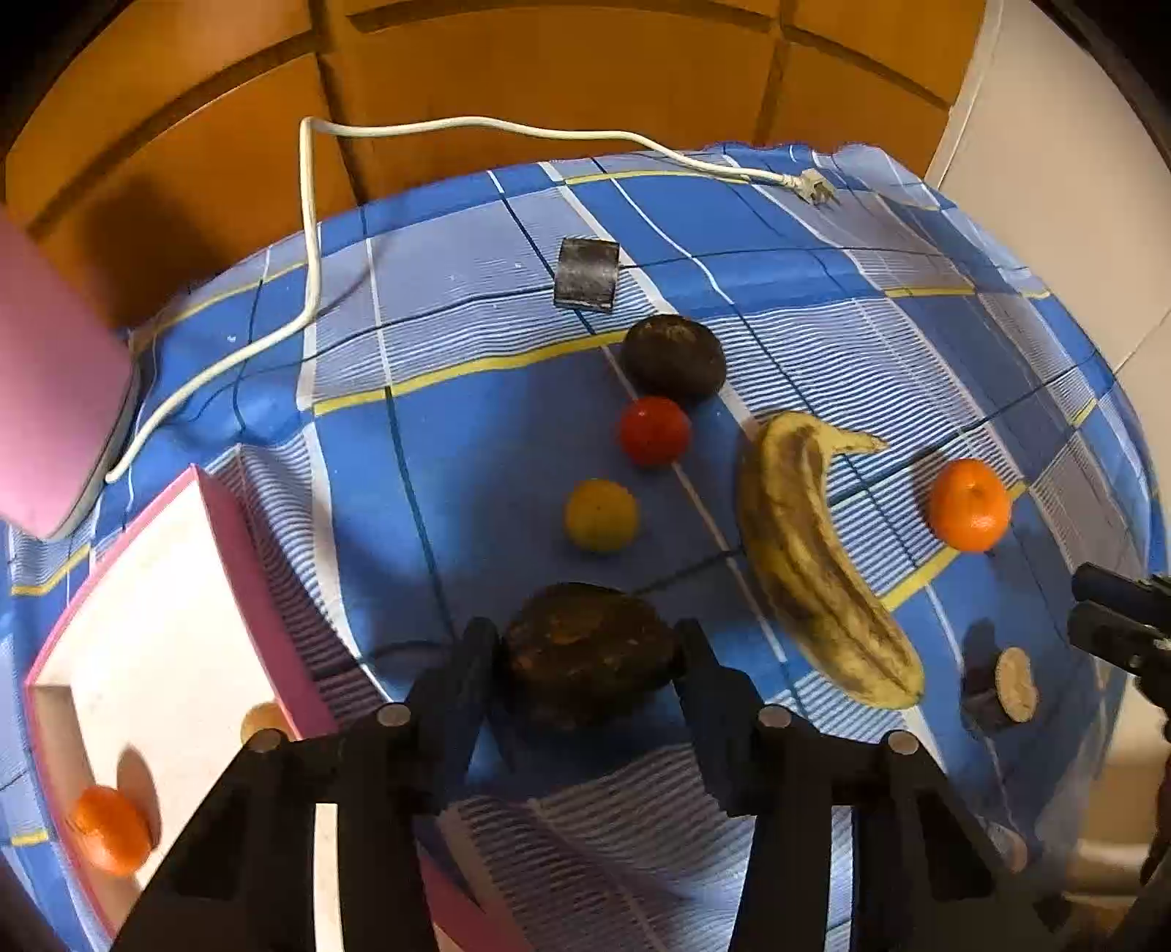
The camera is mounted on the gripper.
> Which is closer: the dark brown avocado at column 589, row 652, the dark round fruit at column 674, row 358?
dark brown avocado
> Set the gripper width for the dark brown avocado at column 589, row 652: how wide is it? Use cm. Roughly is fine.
4
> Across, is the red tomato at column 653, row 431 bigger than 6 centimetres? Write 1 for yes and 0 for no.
0
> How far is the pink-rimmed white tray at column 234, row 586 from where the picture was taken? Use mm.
105
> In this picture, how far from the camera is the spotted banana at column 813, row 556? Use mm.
124
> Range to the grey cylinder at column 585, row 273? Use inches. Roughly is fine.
7
